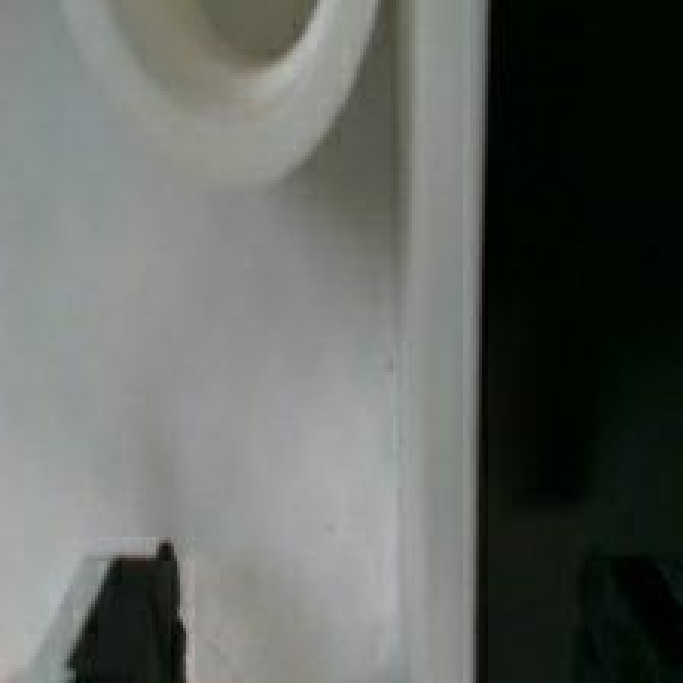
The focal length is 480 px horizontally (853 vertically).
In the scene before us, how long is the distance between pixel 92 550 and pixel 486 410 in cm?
7.6

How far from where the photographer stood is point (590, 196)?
0.264 ft

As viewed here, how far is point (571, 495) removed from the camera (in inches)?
3.64

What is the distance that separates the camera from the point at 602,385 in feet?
0.288

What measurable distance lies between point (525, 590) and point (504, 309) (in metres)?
0.035

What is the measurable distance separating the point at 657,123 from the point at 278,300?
64 mm

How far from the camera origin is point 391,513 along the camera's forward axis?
91mm

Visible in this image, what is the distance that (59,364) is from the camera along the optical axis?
0.084m

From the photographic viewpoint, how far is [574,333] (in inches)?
3.37

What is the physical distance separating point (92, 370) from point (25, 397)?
0.013 meters

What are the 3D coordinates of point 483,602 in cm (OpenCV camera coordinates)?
(2.8, 3.0, 9.8)

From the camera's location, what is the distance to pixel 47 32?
0.239ft

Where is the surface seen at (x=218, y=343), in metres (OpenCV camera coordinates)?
(-0.022, 0.001, 0.084)

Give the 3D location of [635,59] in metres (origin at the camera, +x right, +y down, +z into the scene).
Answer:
(0.046, -0.025, 0.076)

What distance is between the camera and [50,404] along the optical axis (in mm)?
86

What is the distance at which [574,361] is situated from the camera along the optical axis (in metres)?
0.087

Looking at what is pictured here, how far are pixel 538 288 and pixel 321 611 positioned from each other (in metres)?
0.053
